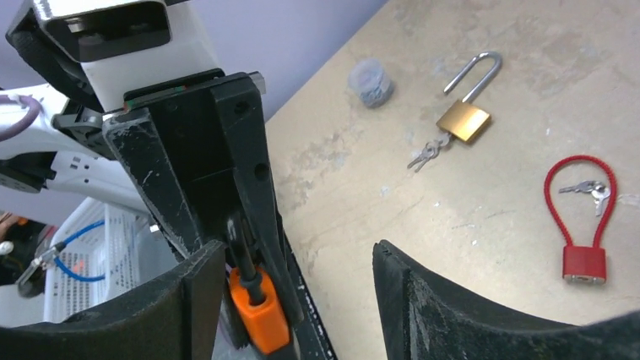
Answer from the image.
Operator: If I push the brass padlock seen at (463, 120) from its right side, will it move away from the centre or toward the centre of the photo?
Options: away from the centre | toward the centre
Robot: toward the centre
Operator: If the arm swaps the places of the small silver key seen at (600, 193) and the brass padlock seen at (463, 120), which way does the brass padlock seen at (463, 120) travel in the image, left or right?
Options: right | left
Robot: right
Operator: Would the small silver key seen at (600, 193) survive a crop that discards everything to the right of the gripper?
Options: no | yes
Robot: no
